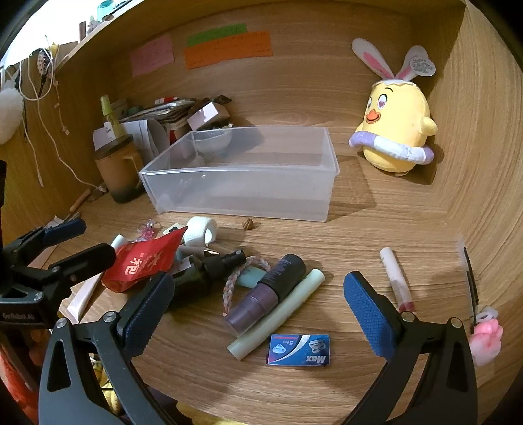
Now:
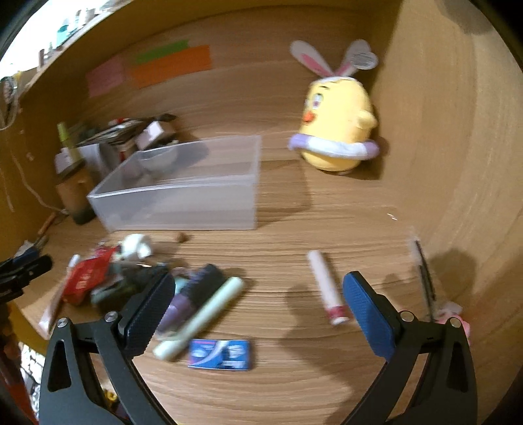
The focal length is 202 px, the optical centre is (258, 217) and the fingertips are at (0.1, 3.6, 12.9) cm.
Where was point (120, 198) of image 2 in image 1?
[174, 177]
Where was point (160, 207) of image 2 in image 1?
[218, 191]
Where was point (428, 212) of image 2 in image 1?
[477, 222]
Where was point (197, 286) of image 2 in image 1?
[279, 277]
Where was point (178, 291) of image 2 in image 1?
[255, 283]
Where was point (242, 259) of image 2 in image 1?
[316, 251]
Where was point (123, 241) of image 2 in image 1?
[179, 223]
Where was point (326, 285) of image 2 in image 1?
[398, 282]
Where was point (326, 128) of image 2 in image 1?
[390, 129]
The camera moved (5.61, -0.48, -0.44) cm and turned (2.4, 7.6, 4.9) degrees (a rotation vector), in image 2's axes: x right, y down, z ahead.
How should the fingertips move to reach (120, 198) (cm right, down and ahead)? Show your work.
In image 1: (174, 177)
Lens distortion: too large to triangulate
Depth by eye ≈ 23.0 cm
Right of the camera ≈ -18.9 cm
Down from the camera ≈ -2.6 cm
From the fingertips = (right, down, depth) - fingertips = (-18.9, -2.6, 23.0) - (0.1, 3.6, 12.9) = (-19.0, -6.2, 10.1) cm
Between the fingers? no
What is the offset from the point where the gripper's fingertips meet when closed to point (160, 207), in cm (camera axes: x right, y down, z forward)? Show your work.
In image 1: (218, 191)
Lens distortion: too large to triangulate
Depth by eye ≈ 24.1 cm
Right of the camera ≈ -12.6 cm
Down from the camera ≈ -1.3 cm
From the fingertips = (right, down, depth) - fingertips = (-12.6, -1.3, 24.1) - (0.1, 3.6, 12.9) = (-12.7, -4.9, 11.2) cm
Between the fingers? no
